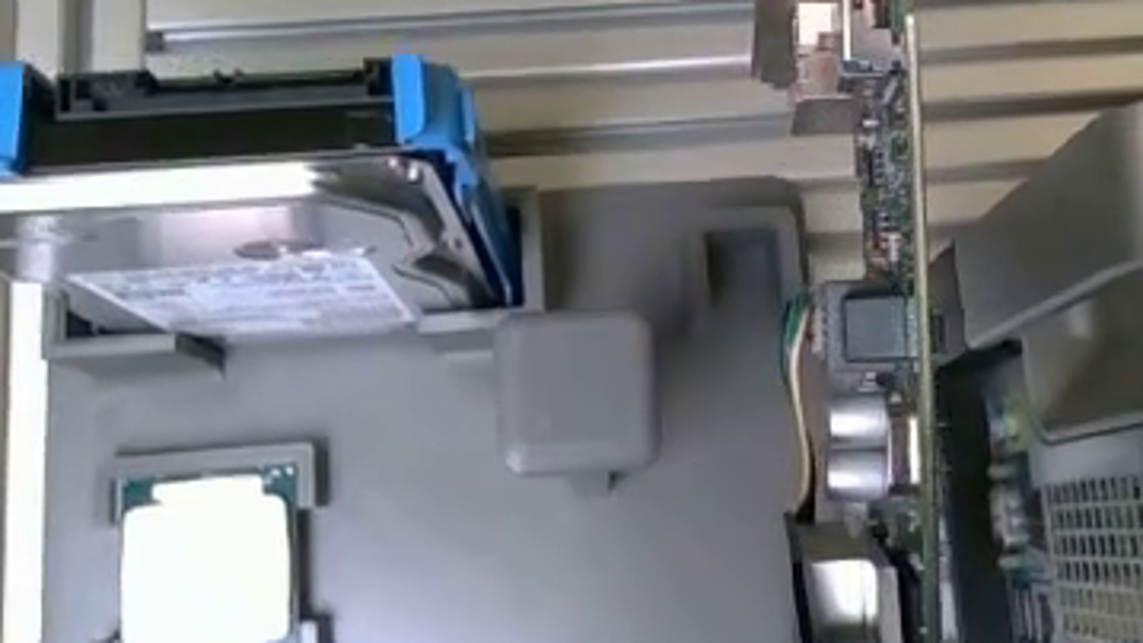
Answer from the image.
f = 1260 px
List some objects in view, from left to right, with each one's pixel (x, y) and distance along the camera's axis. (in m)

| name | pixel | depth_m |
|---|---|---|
| round silver metal part | [851, 475] | 0.145 |
| round silver metal part | [861, 418] | 0.146 |

